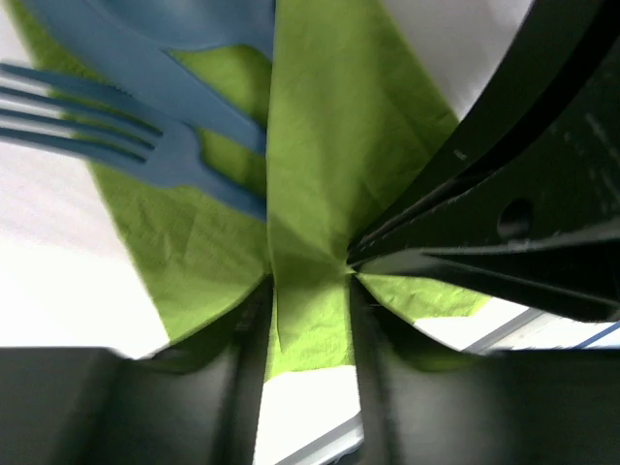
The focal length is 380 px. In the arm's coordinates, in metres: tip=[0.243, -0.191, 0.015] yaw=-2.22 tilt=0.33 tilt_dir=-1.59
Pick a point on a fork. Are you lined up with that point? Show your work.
Fork: pixel (145, 144)
Where the gripper would land: (306, 277)
Error right in the picture ~ -0.043 m
Error up in the picture ~ 0.065 m
Picture right, in the arm's axes = (cos(yaw), sin(yaw)) = (cos(-2.22), sin(-2.22)) = (-0.605, -0.797)
Picture up, in the arm's axes = (-sin(yaw), cos(yaw)) = (0.797, -0.605)
Move = error right * picture right + error up * picture up = -0.043 * (-0.605, -0.797) + 0.065 * (0.797, -0.605) = (0.078, -0.005) m
New position = tip + move = (0.243, -0.191) + (0.078, -0.005) = (0.321, -0.196) m
Length of the move = sqrt(0.078**2 + (-0.005)**2) = 0.078 m
Lined up (within 0.02 m)? 0.078 >= 0.02, so no
